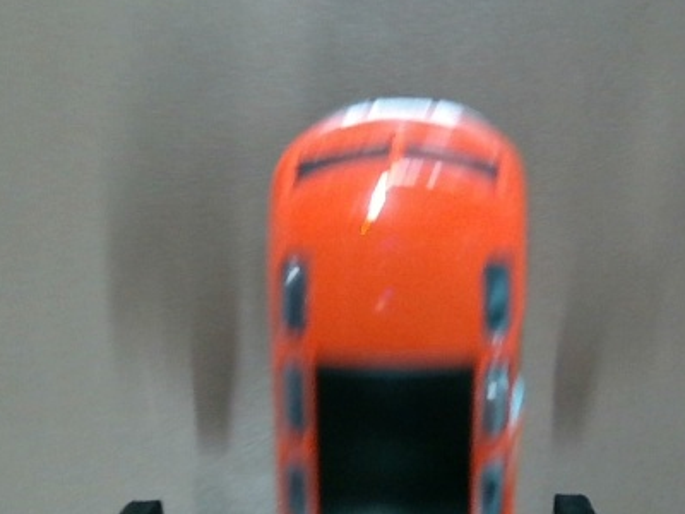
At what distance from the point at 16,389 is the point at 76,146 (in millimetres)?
62

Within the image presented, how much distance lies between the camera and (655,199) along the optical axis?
0.148 meters

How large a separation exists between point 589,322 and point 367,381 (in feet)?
0.207

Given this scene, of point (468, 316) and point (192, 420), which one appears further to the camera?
point (192, 420)

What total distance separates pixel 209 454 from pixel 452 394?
2.90 inches

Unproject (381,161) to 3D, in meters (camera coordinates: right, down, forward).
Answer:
(0.007, -0.017, 0.122)

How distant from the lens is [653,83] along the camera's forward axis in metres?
0.144

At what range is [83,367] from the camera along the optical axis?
0.167 m

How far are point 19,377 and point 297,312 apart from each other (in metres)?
0.084

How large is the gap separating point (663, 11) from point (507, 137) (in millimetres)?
44

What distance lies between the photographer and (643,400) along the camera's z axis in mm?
156

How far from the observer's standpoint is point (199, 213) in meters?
0.158

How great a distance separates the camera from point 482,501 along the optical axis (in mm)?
127

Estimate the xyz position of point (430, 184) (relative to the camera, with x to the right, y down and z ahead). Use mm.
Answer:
(16, -13, 120)

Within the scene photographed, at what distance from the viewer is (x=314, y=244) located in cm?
12.4

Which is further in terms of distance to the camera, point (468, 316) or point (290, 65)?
point (290, 65)

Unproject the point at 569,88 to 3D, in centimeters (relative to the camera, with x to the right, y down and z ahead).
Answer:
(5.1, -3.8, 14.6)

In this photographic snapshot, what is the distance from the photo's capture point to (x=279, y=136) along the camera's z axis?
15.4 centimetres

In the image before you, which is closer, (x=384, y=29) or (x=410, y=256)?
(x=410, y=256)

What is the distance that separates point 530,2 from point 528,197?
43mm

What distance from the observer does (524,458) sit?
0.529 feet
